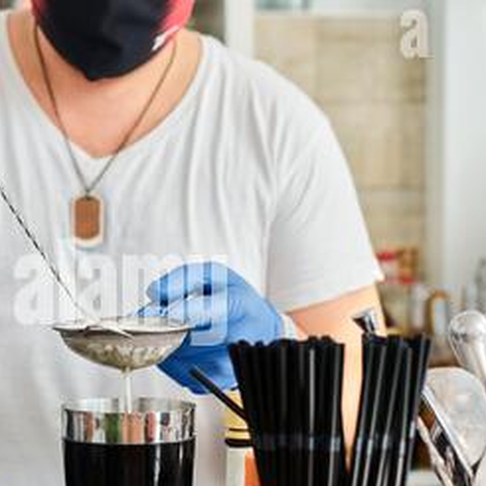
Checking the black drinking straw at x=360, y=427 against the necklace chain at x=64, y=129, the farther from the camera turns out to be the necklace chain.
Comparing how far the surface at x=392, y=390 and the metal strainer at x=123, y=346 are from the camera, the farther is the metal strainer at x=123, y=346.
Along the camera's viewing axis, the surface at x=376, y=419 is 1.2 m out.
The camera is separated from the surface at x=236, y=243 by 1.8 m.
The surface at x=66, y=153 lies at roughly 1.8 m from the camera.
